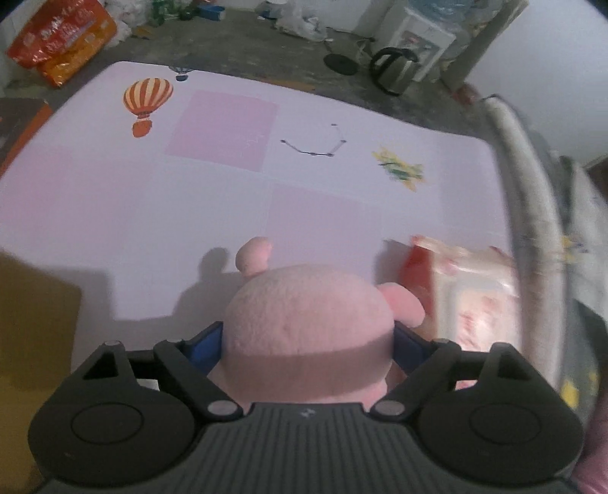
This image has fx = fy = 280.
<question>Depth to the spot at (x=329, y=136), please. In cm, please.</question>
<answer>The camera is 27.6 centimetres from the spot at (x=329, y=136).</answer>
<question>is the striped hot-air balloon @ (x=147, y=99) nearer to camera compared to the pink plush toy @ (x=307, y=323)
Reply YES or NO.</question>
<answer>NO</answer>
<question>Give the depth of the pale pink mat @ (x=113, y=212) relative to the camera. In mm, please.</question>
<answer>194 millimetres from the camera.</answer>
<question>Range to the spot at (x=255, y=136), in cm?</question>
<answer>25.2 centimetres from the camera.</answer>
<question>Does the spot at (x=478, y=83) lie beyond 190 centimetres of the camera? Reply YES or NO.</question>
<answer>NO</answer>
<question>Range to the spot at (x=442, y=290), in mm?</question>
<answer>Maybe 199 millimetres.</answer>
